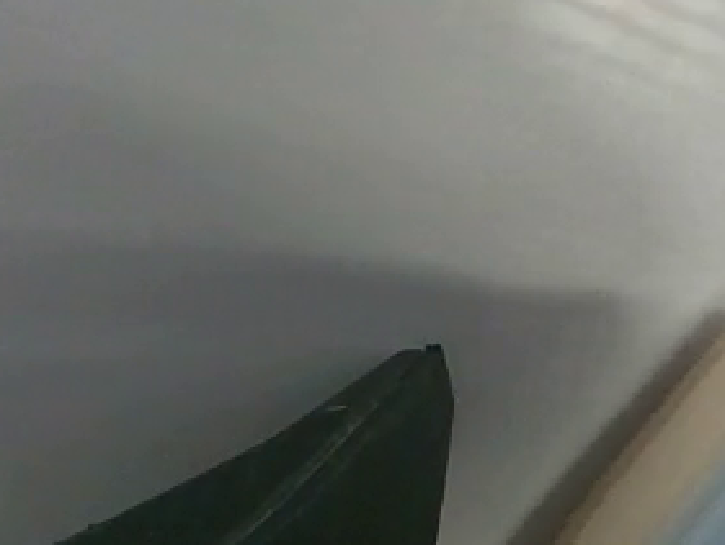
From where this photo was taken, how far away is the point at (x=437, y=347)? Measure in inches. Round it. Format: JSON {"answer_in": 6}
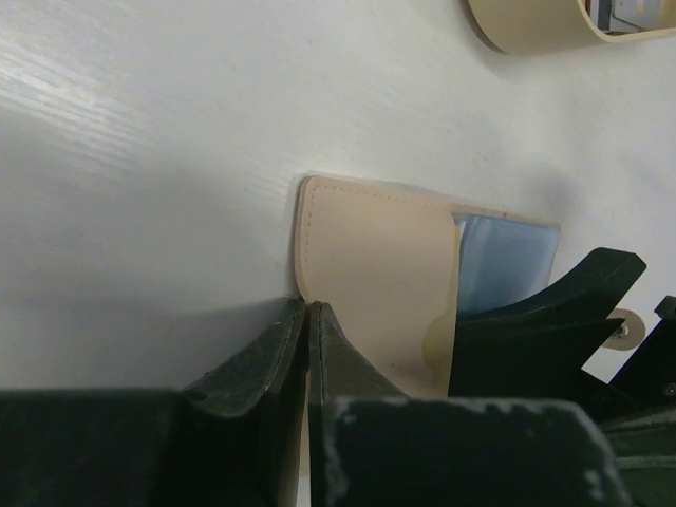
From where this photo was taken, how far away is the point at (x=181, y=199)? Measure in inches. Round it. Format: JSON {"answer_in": 5}
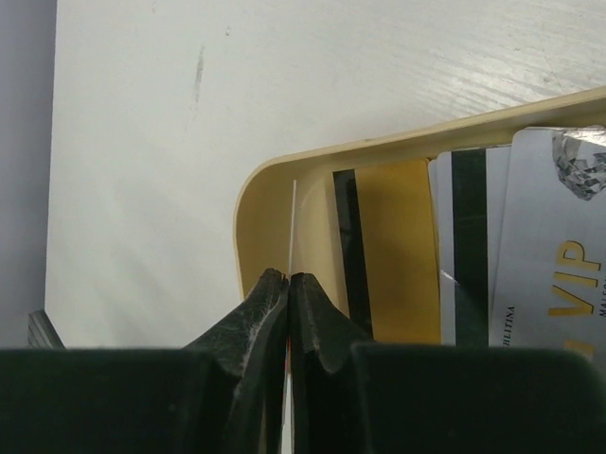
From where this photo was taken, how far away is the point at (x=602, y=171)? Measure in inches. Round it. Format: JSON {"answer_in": 5}
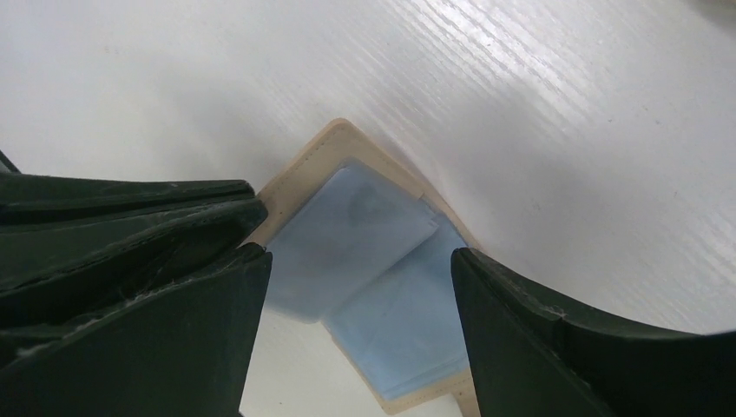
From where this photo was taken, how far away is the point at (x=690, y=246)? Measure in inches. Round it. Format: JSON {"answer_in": 6}
